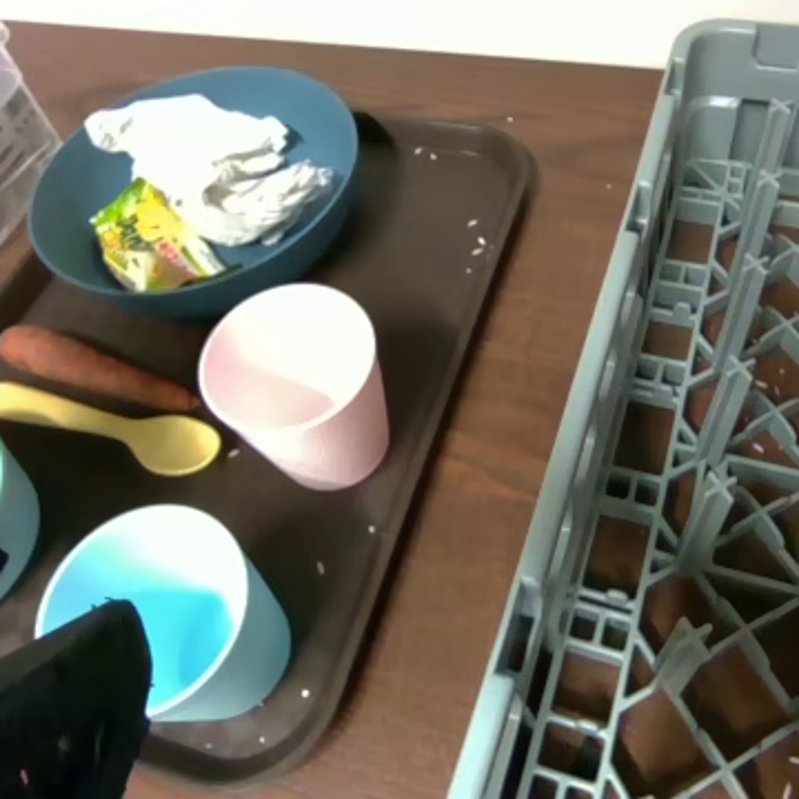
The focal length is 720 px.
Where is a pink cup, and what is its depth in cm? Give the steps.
Position in the image: (289, 369)
Edge pixels: (235, 307), (383, 455)
Size in pixels = sqrt((383 - 235)**2 + (455 - 307)**2) = 209 px
True size ~ 9.7 cm
Distance = focal length * true size / size in pixels = 720 * 9.7 / 209 = 33.4 cm
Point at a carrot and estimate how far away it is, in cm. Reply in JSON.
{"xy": [38, 351], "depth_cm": 39.8}
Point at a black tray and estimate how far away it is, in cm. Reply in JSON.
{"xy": [442, 174], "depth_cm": 47.9}
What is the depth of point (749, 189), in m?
0.419
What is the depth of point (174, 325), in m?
0.432
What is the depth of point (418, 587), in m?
0.337
